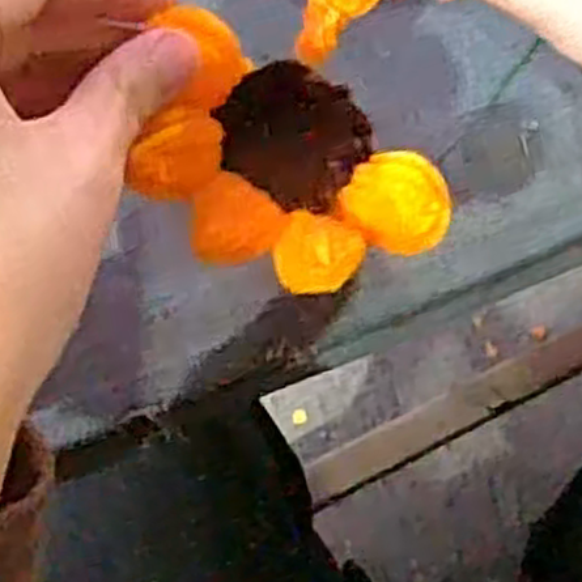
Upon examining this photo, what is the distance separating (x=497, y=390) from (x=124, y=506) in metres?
0.479

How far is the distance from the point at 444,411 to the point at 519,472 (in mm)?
203

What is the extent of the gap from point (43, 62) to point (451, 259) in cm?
13.0

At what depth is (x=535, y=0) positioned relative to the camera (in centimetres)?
23.9

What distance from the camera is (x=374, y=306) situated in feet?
0.963

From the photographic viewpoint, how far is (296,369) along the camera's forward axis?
0.953ft

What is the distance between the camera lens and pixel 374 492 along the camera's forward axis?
1.002 m

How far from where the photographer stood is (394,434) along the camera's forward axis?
2.836 feet

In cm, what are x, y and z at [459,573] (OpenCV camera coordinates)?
(17.1, 28.6, 102.2)

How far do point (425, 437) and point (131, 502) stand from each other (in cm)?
39.1

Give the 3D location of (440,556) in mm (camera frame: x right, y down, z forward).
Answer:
(151, 268, 1019)

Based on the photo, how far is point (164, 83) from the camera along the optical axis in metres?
0.245

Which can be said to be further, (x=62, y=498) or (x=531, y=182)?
(x=62, y=498)

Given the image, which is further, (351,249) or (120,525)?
(120,525)

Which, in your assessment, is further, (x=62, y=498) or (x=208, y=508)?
(x=208, y=508)

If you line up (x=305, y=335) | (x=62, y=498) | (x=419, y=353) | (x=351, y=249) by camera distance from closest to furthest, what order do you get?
(x=351, y=249) < (x=305, y=335) < (x=62, y=498) < (x=419, y=353)

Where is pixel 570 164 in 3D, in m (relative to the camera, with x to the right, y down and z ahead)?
(0.086, -0.039, 0.307)

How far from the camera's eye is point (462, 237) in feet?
0.986

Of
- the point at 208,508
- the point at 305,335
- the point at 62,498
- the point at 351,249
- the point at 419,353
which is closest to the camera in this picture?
the point at 351,249

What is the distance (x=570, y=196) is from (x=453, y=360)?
0.792 meters

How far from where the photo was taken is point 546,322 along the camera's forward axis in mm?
1078

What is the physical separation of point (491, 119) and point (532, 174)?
2.2 cm

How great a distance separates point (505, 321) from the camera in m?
1.092
